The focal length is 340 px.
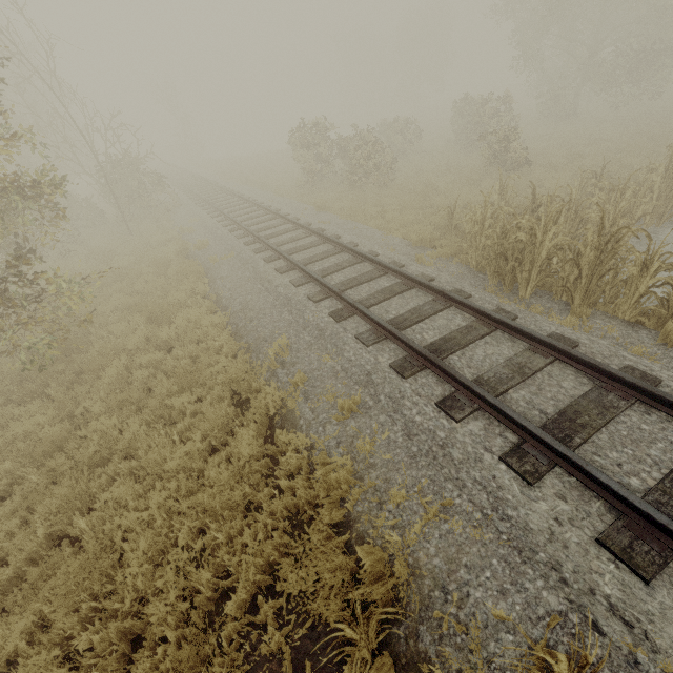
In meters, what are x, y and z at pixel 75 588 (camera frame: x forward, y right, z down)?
(3.68, -2.86, 2.75)

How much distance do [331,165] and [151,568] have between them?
705 inches

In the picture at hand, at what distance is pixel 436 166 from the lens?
58.9 feet

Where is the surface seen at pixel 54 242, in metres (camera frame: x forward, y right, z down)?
(15.85, -13.30, -4.43)

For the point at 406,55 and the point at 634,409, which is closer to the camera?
the point at 634,409

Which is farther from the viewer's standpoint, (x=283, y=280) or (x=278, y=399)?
(x=283, y=280)

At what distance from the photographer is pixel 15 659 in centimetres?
359

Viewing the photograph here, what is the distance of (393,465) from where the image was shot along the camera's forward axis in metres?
4.14

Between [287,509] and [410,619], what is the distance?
1.91 m

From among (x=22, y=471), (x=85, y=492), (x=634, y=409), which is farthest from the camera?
(x=22, y=471)

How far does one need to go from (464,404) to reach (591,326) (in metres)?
2.94

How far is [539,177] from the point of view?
13156mm

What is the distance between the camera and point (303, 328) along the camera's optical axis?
695 cm

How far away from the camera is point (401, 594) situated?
307cm

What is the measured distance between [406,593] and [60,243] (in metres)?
18.6

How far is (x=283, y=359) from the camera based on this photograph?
6.25 m

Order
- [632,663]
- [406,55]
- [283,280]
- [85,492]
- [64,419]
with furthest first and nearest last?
1. [406,55]
2. [283,280]
3. [64,419]
4. [85,492]
5. [632,663]

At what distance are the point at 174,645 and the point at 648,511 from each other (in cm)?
463

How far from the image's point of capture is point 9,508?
4.68 meters

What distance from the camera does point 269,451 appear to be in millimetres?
4898

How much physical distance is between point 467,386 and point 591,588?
2261 millimetres

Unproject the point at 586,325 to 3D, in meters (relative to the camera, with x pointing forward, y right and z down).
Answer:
(5.70, 4.23, -0.19)
